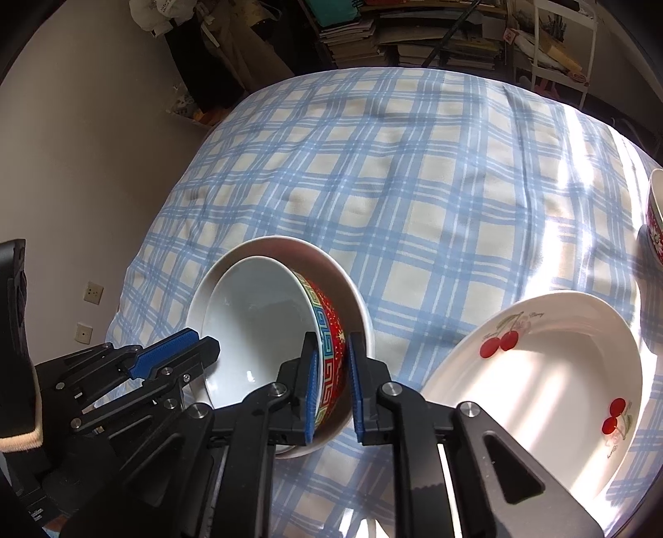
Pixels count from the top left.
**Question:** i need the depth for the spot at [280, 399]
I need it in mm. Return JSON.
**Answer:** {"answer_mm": 71}

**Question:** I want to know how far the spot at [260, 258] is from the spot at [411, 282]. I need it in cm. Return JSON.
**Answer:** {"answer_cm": 10.4}

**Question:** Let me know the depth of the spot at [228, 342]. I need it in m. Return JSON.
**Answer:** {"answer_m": 0.152}

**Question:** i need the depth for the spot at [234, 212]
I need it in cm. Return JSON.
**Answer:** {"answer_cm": 25.5}

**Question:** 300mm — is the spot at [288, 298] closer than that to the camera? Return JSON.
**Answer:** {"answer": true}

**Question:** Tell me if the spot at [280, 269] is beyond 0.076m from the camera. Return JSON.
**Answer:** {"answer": true}

